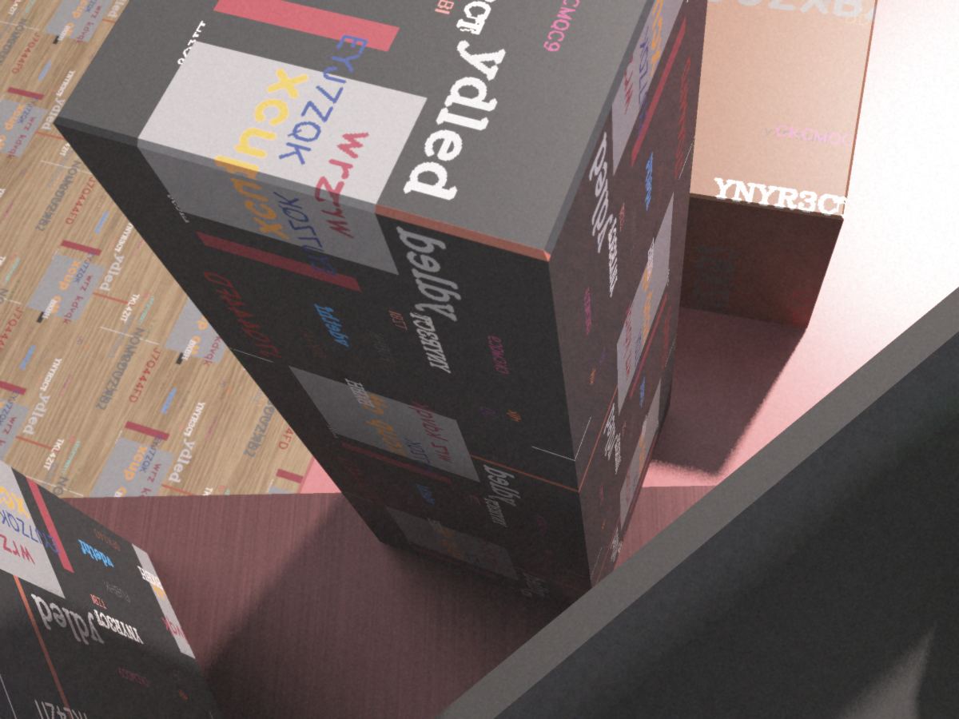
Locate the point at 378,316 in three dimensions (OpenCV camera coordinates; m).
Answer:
(-0.015, -0.006, 0.160)

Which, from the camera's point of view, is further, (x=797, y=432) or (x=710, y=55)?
(x=710, y=55)

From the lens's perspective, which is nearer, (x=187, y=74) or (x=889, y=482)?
(x=187, y=74)

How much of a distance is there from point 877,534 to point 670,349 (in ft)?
0.280

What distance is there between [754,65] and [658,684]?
0.569ft

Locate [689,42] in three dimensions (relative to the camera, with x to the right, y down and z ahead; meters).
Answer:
(0.033, -0.050, 0.172)

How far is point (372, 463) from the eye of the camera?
9.60 inches

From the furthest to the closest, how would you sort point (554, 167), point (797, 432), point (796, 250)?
point (796, 250)
point (797, 432)
point (554, 167)

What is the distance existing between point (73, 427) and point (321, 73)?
4.468 ft

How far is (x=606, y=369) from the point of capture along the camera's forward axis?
19.0 centimetres

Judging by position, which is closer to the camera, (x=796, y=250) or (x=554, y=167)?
(x=554, y=167)

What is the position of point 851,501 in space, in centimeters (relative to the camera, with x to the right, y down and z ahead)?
(10.4, 4.0, 30.7)

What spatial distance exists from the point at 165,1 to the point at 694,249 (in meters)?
0.199

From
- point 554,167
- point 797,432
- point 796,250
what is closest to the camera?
point 554,167

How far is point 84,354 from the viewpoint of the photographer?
144.3 centimetres

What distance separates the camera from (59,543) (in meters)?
0.265

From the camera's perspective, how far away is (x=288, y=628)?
0.323 metres

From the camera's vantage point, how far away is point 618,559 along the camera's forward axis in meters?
0.319

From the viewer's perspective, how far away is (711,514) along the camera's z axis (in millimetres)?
200

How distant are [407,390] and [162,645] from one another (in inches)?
6.00

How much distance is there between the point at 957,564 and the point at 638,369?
0.132m

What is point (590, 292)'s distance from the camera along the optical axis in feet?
0.507

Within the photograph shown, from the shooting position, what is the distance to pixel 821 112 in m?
0.297
